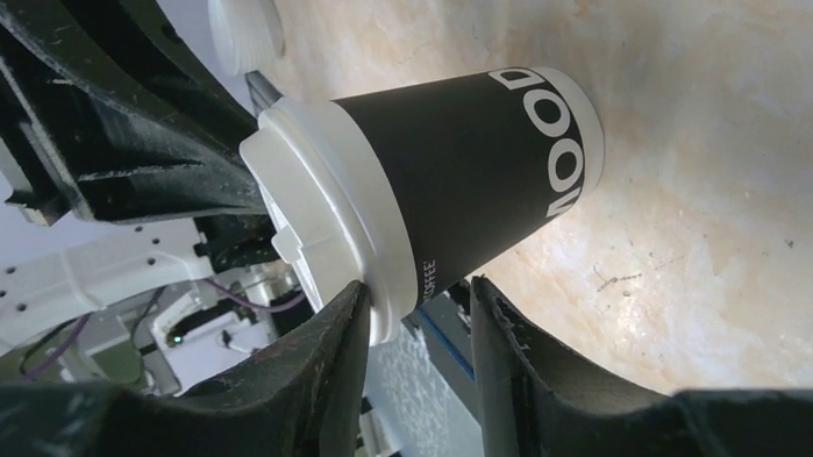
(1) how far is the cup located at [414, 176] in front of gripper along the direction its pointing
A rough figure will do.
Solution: 1 inch
